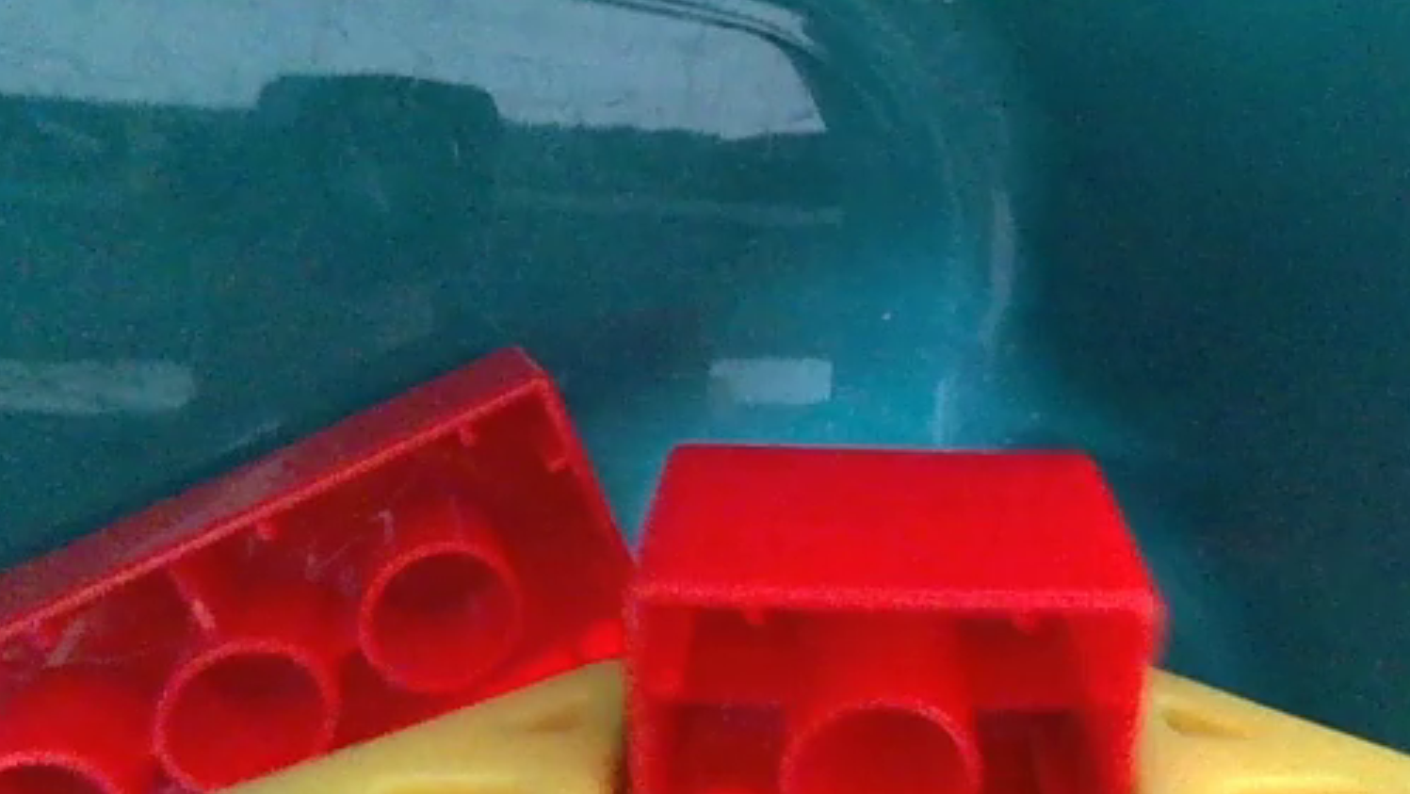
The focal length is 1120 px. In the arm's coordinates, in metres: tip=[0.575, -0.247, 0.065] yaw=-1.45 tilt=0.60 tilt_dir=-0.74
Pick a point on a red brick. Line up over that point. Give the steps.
Red brick: pixel (888, 758)
Where the gripper would land: (872, 717)
Gap right in the image ≈ -0.009 m
Gap up in the image ≈ 0.007 m, ignoring height (the point only appears below the landing spot because of the viewpoint)
Image right, in the arm's axes = (cos(yaw), sin(yaw)) = (cos(-1.45), sin(-1.45)) = (0.121, -0.993)
Image up, in the arm's axes = (-sin(yaw), cos(yaw)) = (0.993, 0.121)
Move = gap right × image right + gap up × image up = -0.009 × (0.121, -0.993) + 0.007 × (0.993, 0.121) = (0.006, 0.010) m
Goal = tip + move = (0.575, -0.247) + (0.006, 0.010) = (0.581, -0.237) m
Distance to move = √(0.006² + 0.010²) = 0.012 m
Lined up before moving (within 0.02 m)? 0.012 < 0.02, so yes
